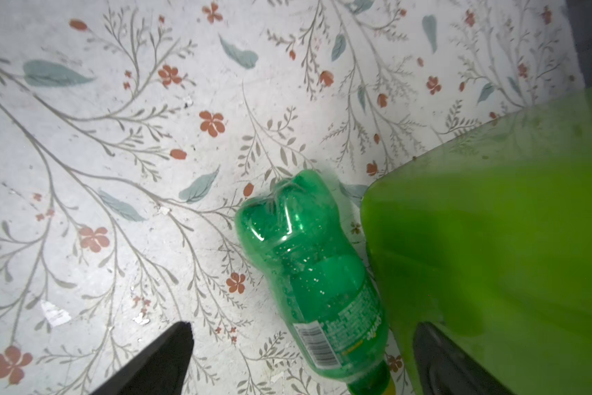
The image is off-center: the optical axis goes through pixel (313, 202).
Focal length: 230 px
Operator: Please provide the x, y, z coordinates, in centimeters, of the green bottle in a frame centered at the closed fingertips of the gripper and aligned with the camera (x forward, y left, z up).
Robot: (2.8, -0.2, 1.6)
